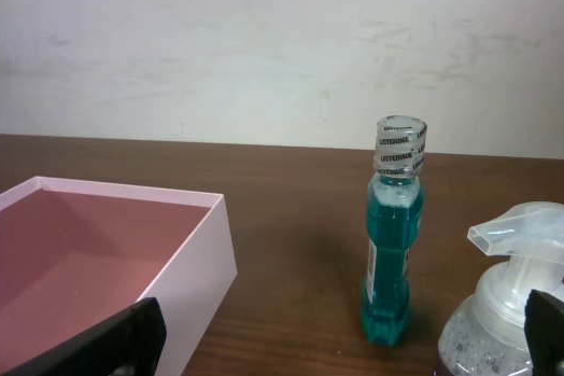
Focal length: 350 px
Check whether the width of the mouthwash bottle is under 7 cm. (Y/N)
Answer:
Y
